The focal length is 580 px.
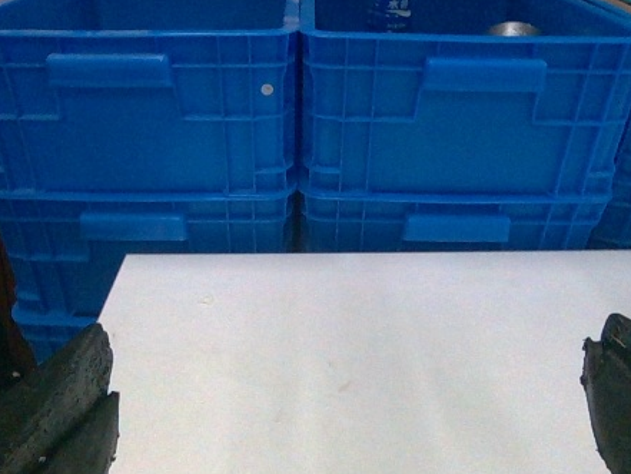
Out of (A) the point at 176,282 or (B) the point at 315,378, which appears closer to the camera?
(B) the point at 315,378

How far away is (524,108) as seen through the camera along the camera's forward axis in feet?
1.706

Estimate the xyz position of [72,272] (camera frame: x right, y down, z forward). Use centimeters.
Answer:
(-25.5, 3.8, 60.3)

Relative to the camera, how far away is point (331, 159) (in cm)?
55.2

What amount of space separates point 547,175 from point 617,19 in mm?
170

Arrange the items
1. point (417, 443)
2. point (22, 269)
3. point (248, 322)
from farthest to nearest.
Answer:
point (22, 269), point (248, 322), point (417, 443)

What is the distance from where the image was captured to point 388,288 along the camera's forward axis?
1.730 feet

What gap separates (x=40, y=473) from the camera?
81mm

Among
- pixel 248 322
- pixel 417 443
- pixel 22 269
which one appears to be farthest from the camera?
pixel 22 269

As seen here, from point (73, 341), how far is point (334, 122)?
45.9 centimetres

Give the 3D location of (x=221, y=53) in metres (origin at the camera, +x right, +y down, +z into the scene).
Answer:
(-0.080, -0.155, 0.481)

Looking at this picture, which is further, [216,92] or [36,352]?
[36,352]

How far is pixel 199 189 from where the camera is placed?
554mm

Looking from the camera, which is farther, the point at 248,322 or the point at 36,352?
the point at 36,352

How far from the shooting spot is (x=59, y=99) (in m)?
0.495

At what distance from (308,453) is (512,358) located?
0.184 m

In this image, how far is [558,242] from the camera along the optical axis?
601mm

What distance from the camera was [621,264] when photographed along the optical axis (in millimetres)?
567

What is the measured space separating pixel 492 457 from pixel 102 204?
405mm

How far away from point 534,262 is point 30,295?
1.720ft

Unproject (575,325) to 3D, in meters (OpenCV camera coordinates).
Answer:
(0.219, 0.075, 0.492)

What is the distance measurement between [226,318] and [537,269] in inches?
11.61

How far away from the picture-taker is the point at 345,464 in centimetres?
37.3
